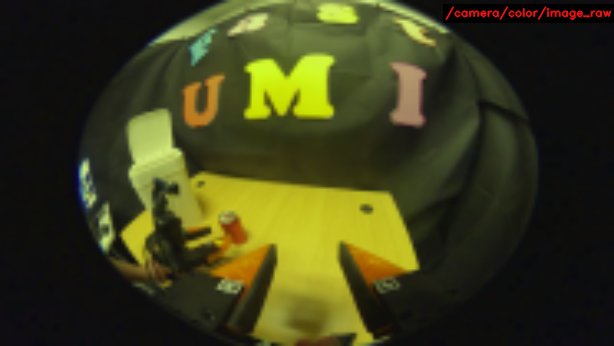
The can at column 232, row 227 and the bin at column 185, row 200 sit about 8.1 in from each other.
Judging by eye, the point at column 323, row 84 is 17.7 in from the camera.
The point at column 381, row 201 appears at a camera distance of 23.9 in.
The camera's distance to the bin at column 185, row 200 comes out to 14.6 in.
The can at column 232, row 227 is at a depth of 13.6 in.
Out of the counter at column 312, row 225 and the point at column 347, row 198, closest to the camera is the counter at column 312, row 225.
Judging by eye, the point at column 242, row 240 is 15.1 in from the camera.
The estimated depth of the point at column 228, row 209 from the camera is 21.1 in.
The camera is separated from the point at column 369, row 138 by 20.9 in.
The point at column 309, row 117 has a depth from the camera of 20.5 in.
